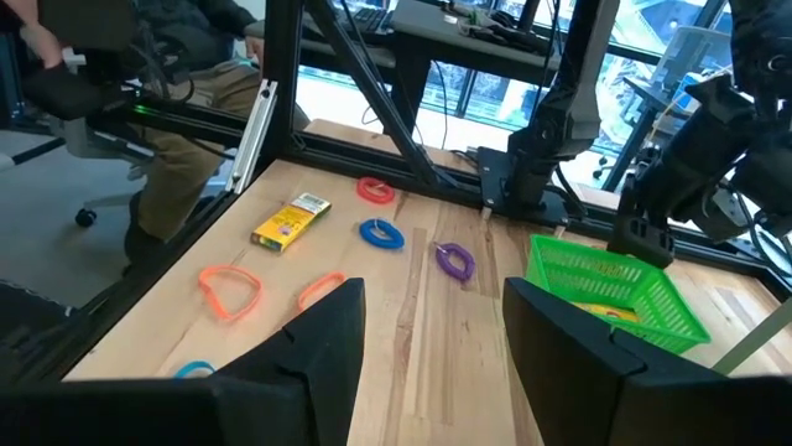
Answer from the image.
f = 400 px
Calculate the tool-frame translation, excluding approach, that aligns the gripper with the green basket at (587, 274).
right by 7.7 in; down by 6.2 in
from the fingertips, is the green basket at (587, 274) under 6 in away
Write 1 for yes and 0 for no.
0
